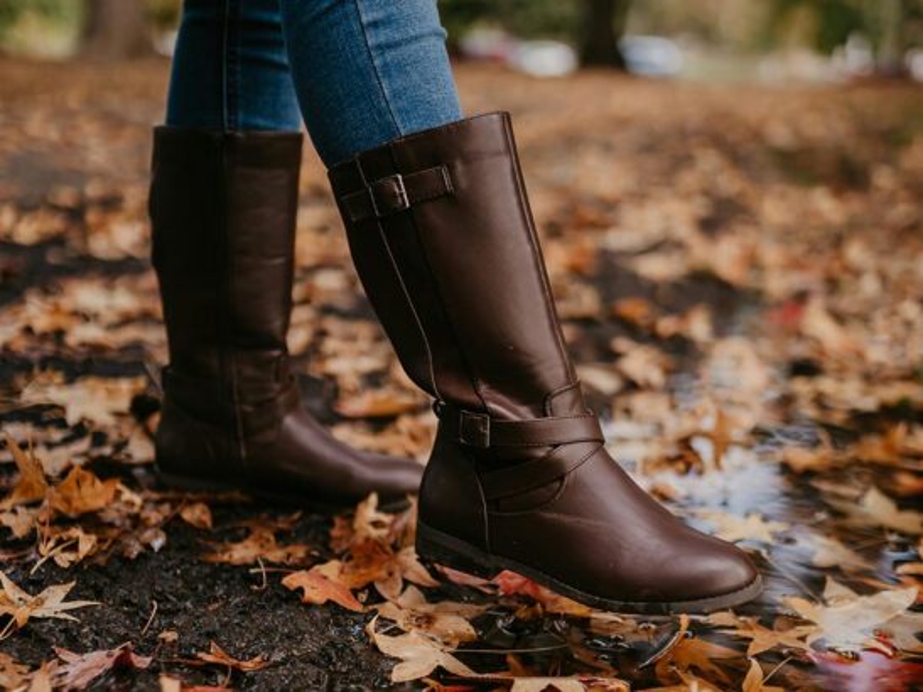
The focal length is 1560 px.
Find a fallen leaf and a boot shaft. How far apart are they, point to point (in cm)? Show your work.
Fallen leaf: at (257, 549), depth ≈ 131.4 cm
Boot shaft: at (458, 269), depth ≈ 116.9 cm
Offset in the image plane ≈ 28.5 cm
Depth offset = 131.4 - 116.9 = 14.5 cm
Distance = √(offset in the image plane² + depth offset²) = √(28.5² + 14.5²) = 32.0 cm
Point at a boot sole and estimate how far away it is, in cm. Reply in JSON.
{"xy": [495, 566], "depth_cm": 122.3}
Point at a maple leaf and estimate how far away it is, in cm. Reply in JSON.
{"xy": [85, 397], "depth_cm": 161.4}
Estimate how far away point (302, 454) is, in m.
1.374
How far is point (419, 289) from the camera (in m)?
1.183
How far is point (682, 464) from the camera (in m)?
1.591
